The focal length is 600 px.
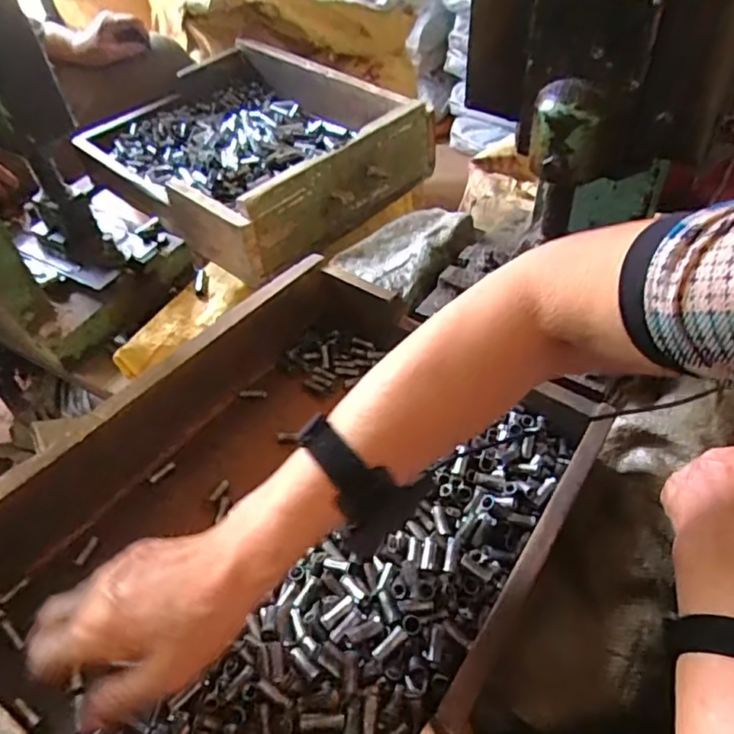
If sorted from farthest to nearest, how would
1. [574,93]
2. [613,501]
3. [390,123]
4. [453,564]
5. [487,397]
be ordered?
[390,123] > [613,501] > [574,93] > [453,564] > [487,397]

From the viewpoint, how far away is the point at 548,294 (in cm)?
32.5

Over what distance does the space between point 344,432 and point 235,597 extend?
10.5 cm

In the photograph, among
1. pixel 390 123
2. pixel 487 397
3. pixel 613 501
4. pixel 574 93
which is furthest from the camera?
pixel 390 123

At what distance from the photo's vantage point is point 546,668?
0.429 m

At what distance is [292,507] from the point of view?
0.328 meters

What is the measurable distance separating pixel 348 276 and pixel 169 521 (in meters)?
0.288

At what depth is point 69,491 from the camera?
48.2 cm

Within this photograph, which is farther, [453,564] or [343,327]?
[343,327]

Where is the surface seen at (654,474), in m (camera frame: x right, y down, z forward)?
(0.256, 0.096, 0.536)

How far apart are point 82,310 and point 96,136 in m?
0.387

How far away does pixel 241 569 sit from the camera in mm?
321

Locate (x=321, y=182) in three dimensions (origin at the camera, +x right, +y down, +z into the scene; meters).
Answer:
(-0.057, -0.230, 0.750)

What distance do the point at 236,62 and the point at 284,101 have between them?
4.20 inches

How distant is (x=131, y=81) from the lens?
3.464 ft

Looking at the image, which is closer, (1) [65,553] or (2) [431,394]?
(2) [431,394]

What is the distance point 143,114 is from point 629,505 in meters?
0.929

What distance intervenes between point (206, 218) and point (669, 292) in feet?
1.943

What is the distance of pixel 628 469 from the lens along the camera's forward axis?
1.829 feet

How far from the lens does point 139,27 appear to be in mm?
993

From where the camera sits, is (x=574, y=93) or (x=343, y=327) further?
(x=343, y=327)

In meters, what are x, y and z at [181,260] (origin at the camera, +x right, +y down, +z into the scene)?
(-0.242, -0.139, 0.785)

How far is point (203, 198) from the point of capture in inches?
28.91
